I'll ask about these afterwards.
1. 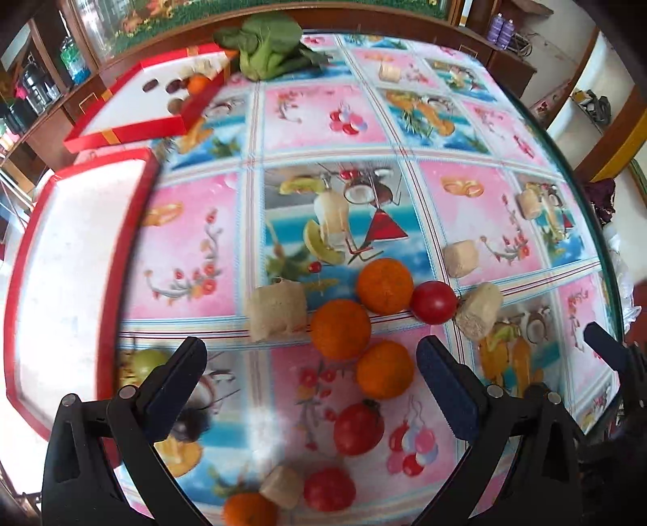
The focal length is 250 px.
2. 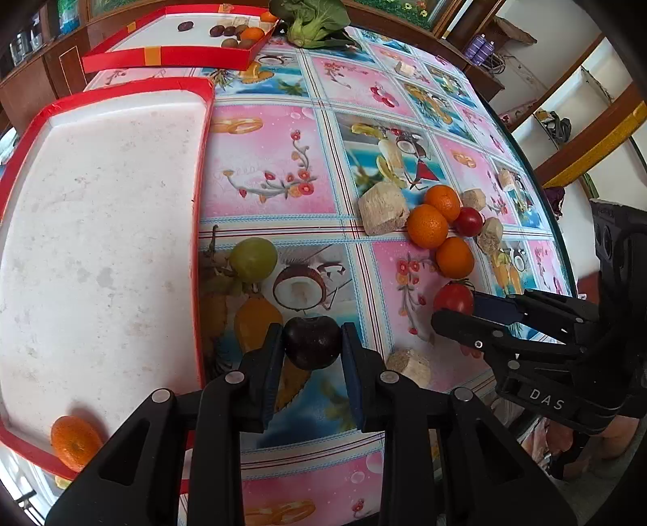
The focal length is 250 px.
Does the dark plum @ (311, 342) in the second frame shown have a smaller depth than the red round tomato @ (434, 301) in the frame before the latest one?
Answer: yes
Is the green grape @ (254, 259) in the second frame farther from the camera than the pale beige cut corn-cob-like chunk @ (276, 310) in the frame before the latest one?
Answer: no
